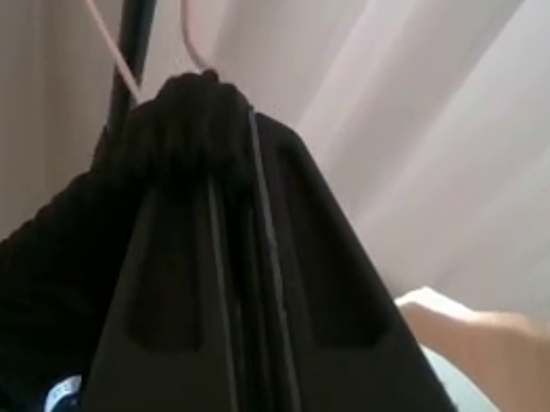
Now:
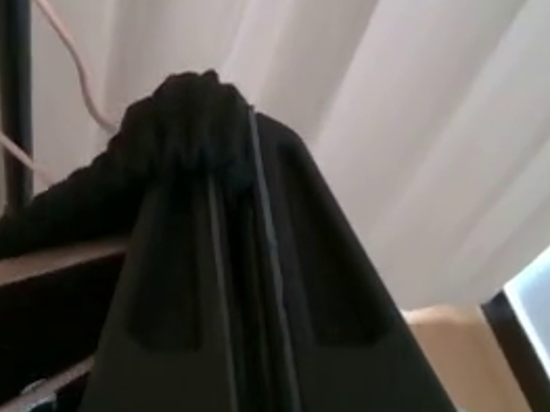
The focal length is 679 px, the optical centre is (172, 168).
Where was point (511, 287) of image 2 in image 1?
out of view
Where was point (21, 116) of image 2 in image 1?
[144, 35]
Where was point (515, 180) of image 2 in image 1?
out of view
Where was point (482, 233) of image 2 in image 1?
out of view
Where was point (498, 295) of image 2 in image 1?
out of view
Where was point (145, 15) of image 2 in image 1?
out of view
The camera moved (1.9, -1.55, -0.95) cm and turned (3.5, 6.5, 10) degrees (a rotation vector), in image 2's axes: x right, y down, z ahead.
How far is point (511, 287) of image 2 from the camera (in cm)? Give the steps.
Same point in image 1: out of view, so can't triangulate
Estimated depth ≈ 144.1 cm
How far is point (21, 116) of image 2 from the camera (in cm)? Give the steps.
Same point in image 1: (144, 35)
Lens distortion: small
Without the rotation = (144, 35) rotated by (-3.5, -6.5, -10) degrees = (48, 90)
Disparity in x = 48 − 21 = 27 px
Pixels from centre = 48 − 172 = -124 px
Depth = (focal length × move right − pixels from centre × move ahead) / disparity = (679 × 1.9 − (-124) × (-0.95)) / 27 = (1290.1 − 117.8) / 27 = 1172.3 / 27 = 43.4 cm
